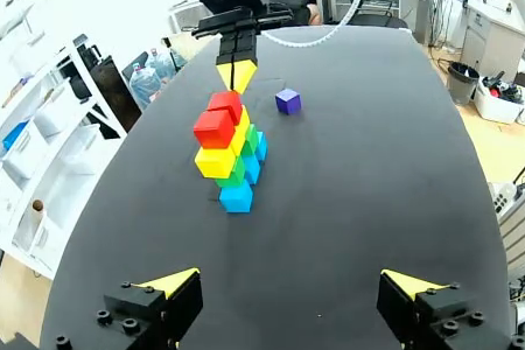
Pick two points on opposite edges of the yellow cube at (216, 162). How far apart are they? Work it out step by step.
True span ~ 4.3 cm
Edge pixels: (195, 162), (235, 162)
Span in pixels = 235 - 195 = 40 px
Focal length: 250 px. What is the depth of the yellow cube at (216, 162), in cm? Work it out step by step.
Depth = focal length * true span / span in pixels = 250 * 4.3 / 40 = 26.9 cm
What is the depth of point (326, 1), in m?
1.920
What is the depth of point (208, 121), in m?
0.234
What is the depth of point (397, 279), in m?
0.093
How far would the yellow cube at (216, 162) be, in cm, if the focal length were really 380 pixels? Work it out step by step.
Depth = focal length * true span / span in pixels = 380 * 4.3 / 40 = 40.9 cm
